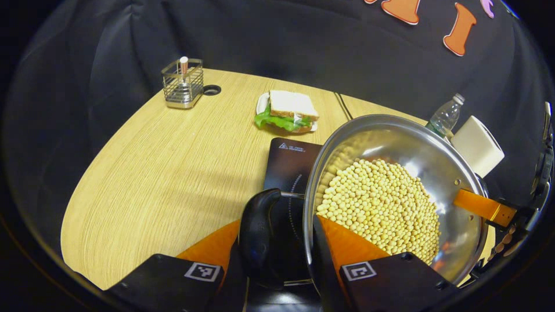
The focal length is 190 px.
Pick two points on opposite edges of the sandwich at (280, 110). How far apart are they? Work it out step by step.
Real size ≈ 14.6 cm
Opposite edges: (256, 106), (318, 116)
Apparent size = √((318 - 256)² + (116 - 106)²) = 63 px
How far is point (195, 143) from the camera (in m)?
0.33
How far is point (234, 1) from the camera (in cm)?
42.1
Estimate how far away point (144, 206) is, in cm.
20.7
